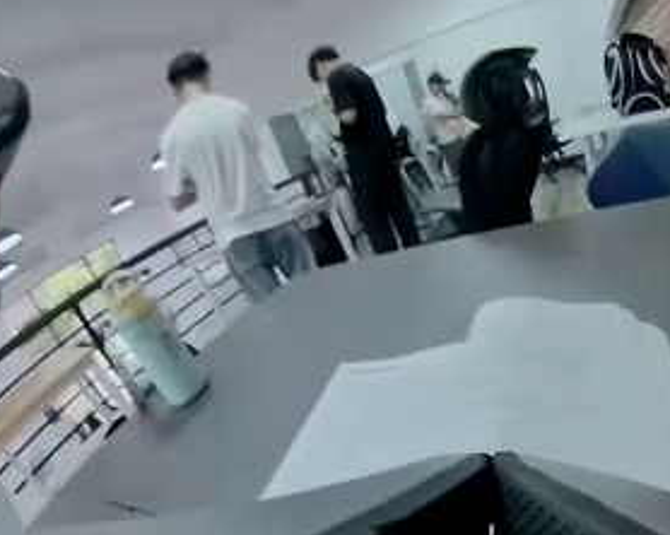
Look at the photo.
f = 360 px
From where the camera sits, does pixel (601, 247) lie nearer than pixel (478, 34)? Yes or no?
yes
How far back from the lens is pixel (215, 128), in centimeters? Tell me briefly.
The camera is 163 cm from pixel (215, 128).
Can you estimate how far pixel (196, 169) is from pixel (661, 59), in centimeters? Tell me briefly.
Roughly 224 cm in a straight line.
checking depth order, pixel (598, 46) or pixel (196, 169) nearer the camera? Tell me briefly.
Pixel (196, 169) is closer to the camera.
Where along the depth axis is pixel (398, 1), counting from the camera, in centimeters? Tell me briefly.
Depth: 450 cm.
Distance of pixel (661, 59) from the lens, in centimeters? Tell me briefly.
114 cm or so.
